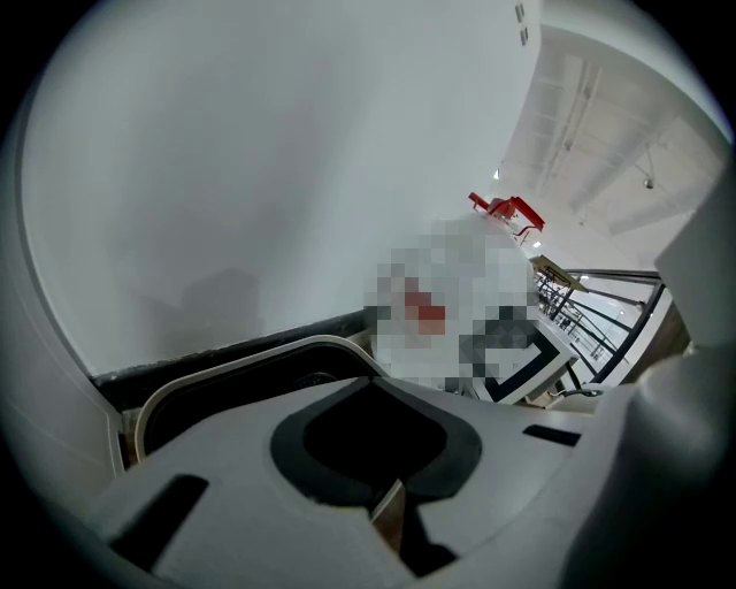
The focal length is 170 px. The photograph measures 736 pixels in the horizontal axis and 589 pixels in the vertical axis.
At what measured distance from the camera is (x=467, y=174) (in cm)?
45.6

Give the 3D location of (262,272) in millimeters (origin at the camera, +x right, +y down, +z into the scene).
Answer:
(-143, -29, 217)

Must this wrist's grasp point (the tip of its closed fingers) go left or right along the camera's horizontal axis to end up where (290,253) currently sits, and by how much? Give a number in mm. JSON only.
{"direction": "left", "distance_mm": 117}

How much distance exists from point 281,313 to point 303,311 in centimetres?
4.6

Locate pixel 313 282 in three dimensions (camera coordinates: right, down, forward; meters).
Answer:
(-0.095, -0.019, 0.299)

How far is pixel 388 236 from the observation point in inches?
14.63

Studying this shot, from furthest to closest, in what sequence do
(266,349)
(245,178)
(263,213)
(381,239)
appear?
(381,239) > (266,349) > (263,213) > (245,178)

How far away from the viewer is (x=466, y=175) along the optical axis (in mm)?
454

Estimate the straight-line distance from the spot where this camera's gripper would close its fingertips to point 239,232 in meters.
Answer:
0.203

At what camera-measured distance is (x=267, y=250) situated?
0.204 metres

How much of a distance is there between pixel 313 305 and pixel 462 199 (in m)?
0.616

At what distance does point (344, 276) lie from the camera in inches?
13.84

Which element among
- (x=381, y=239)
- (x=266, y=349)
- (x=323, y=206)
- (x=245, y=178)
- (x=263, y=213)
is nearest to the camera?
(x=245, y=178)

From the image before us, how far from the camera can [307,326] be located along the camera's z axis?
0.357m

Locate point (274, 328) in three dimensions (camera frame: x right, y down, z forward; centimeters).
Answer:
(-16.9, 6.5, 29.3)

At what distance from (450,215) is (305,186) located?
0.526 metres

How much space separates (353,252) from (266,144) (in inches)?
8.82

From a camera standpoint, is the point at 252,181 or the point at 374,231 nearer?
the point at 252,181

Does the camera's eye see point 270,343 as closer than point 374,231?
Yes

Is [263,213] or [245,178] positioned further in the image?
[263,213]

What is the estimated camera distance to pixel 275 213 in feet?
0.601

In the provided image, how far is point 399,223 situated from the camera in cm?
37.3

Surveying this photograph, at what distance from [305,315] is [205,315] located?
180 mm

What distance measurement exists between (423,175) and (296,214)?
291 millimetres

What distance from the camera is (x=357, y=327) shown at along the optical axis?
0.513 metres

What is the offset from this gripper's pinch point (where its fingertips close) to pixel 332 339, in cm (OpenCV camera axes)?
(-5.1, 0.6, 10.4)

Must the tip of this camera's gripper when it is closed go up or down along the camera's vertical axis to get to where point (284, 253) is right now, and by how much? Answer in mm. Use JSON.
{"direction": "up", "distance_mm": 108}
